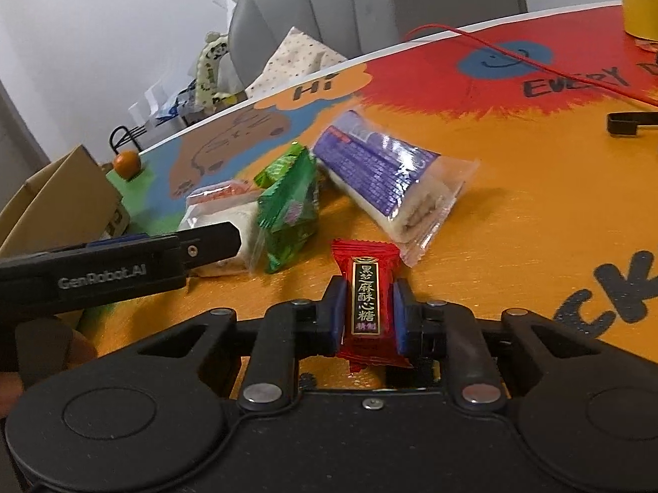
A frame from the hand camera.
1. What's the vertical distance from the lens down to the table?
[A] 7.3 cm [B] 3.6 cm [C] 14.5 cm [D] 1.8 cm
C
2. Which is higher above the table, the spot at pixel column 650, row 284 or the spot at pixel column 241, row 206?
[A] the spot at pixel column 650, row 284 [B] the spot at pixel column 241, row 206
B
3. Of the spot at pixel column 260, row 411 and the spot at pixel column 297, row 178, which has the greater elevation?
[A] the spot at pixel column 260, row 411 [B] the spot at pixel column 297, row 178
A
